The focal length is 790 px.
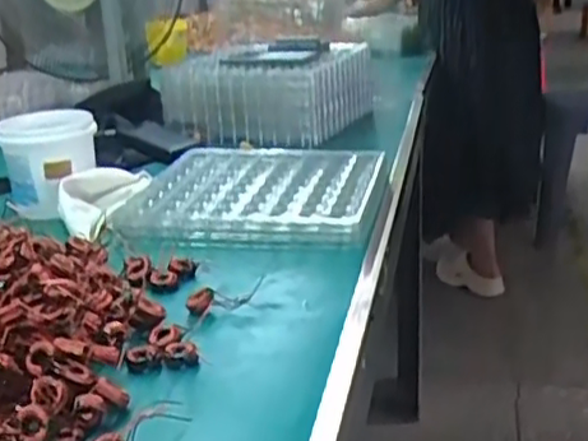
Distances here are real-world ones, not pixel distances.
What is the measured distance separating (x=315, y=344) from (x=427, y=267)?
5.723ft

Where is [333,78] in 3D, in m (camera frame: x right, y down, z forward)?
(0.061, -0.219, 1.216)

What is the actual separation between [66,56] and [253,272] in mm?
1008

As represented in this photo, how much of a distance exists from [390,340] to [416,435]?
7.94 inches

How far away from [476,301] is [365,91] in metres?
1.139

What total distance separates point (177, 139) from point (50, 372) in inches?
27.04

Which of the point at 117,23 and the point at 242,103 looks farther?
the point at 117,23

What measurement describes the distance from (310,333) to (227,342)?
0.231 feet

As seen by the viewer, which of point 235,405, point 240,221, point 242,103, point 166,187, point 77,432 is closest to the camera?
point 77,432

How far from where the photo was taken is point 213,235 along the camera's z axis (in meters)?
0.850

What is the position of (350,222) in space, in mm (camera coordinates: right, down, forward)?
(59, 2, 834)

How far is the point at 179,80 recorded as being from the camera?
123.7cm

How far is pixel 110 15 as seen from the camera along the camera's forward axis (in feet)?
4.503

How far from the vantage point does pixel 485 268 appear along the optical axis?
227.0 cm

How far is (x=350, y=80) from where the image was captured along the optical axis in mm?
1271

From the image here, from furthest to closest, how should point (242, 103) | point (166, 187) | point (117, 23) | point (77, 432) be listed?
point (117, 23) → point (242, 103) → point (166, 187) → point (77, 432)

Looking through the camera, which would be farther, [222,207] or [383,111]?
[383,111]

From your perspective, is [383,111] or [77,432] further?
[383,111]

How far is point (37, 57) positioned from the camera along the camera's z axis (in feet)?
5.541

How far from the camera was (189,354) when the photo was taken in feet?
2.019

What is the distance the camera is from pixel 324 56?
1.215 m

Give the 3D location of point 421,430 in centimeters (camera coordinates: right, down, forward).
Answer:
(25.7, 42.3, 159.9)

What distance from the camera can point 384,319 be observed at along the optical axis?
59.39 inches
